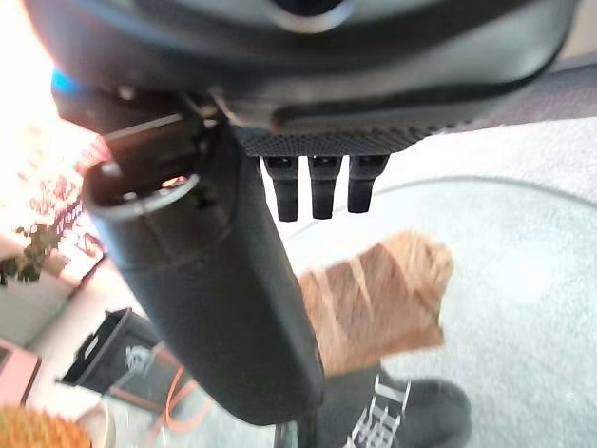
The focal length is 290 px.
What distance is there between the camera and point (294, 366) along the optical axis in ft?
0.277

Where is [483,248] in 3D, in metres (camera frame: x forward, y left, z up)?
(0.618, -0.400, -0.053)

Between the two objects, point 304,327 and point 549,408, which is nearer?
point 304,327

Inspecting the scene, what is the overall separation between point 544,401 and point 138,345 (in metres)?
0.945

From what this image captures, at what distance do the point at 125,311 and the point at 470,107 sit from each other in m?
0.999

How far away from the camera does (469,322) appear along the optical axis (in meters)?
0.543

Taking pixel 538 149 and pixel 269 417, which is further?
pixel 538 149

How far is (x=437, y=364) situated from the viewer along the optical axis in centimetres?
54.0

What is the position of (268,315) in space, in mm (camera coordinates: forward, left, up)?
(75, 8, -24)

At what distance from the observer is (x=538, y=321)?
46.7cm

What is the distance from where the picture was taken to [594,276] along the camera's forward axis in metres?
0.457

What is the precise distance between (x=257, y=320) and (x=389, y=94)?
5.9 cm

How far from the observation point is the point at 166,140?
0.056m

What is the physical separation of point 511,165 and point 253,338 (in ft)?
2.755

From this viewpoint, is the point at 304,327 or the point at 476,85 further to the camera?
the point at 304,327

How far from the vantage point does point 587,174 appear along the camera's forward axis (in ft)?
1.835

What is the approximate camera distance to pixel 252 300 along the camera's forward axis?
7.1 cm

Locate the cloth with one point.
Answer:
(376, 298)
